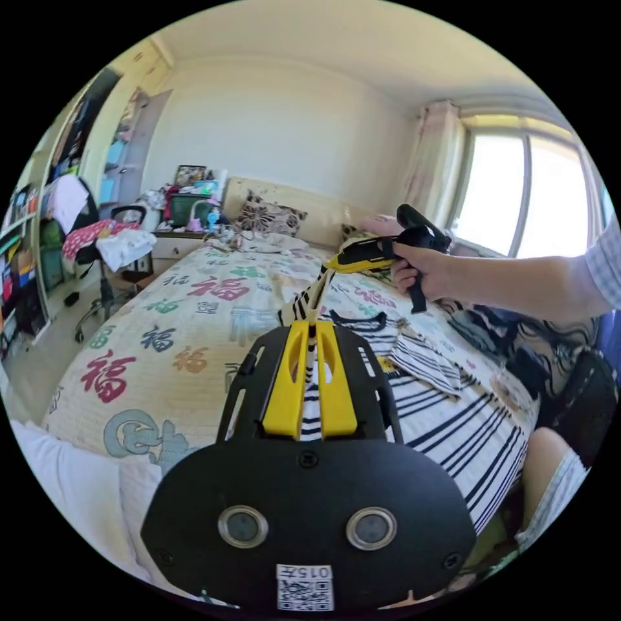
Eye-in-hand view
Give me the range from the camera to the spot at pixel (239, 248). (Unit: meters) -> Maybe 1.094 meters.
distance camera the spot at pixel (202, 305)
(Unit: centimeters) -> The depth is 43.9 centimeters.
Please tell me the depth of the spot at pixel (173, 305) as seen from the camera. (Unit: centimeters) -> 40.4 centimeters, roughly.
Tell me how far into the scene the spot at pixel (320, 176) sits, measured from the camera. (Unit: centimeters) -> Maybe 165.0 centimeters.
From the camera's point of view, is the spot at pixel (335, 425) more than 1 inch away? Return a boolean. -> True
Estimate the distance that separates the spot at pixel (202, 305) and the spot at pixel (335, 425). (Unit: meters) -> The distance is about 0.491 meters.
